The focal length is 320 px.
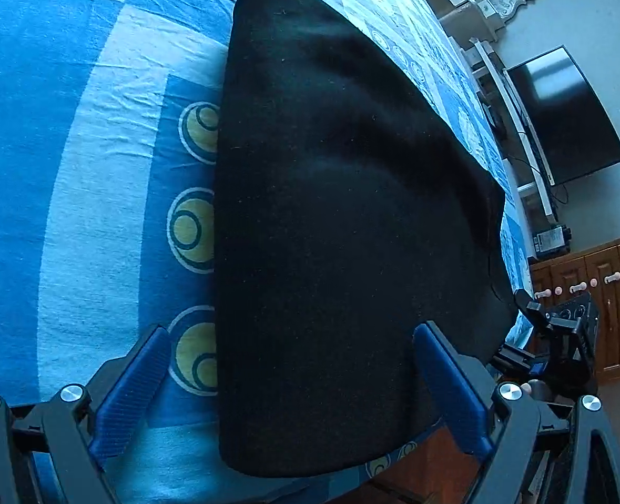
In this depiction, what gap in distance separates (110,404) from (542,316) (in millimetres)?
318

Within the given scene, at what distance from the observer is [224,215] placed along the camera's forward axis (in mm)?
115

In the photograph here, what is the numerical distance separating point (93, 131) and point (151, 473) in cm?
13.1

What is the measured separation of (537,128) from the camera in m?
1.383

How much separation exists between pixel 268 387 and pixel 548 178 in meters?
1.819

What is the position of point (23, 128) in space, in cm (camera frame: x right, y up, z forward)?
(-10.5, 4.5, 7.7)

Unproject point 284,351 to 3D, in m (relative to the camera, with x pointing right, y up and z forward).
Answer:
(-0.008, -0.034, 0.106)

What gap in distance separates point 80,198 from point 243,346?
0.078 meters

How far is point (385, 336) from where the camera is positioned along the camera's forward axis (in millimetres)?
131

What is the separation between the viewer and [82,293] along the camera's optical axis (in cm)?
8.7

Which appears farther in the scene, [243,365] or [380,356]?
[380,356]

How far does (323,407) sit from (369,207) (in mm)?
93

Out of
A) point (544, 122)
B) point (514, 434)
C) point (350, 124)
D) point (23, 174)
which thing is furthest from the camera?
point (544, 122)

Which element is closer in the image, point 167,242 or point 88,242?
point 88,242

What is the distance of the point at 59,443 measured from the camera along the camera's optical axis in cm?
4.5

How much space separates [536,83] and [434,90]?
1.665m

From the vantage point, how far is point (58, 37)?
0.088m

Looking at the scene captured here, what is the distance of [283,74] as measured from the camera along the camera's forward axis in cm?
14.1

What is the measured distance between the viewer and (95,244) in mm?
94

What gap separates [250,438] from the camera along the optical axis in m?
0.092

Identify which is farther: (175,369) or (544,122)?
(544,122)

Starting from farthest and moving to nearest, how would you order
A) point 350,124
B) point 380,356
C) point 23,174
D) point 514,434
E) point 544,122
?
1. point 544,122
2. point 350,124
3. point 380,356
4. point 23,174
5. point 514,434

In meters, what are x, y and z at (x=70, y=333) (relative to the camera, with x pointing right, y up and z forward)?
(-0.076, -0.027, 0.081)
